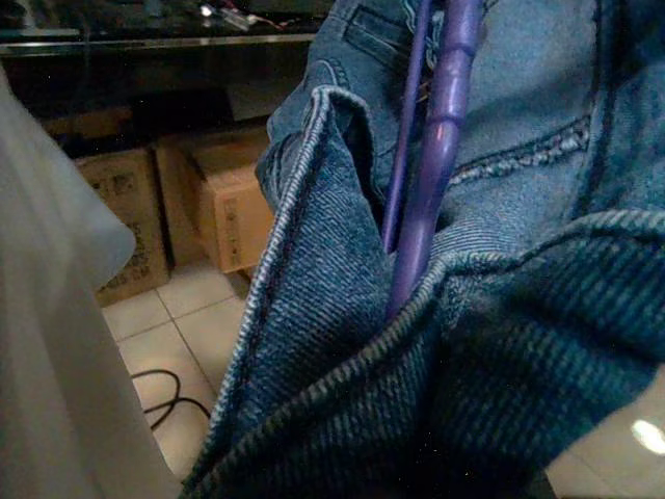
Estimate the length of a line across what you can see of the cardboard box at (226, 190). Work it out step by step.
Real span ≈ 26.3 cm
Edges: (223, 140), (232, 270)
Span in the image = √((232 − 223)² + (270 − 140)²) = 130 px
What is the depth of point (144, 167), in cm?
87.4
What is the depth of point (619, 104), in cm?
10.0
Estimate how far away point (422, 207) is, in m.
0.08
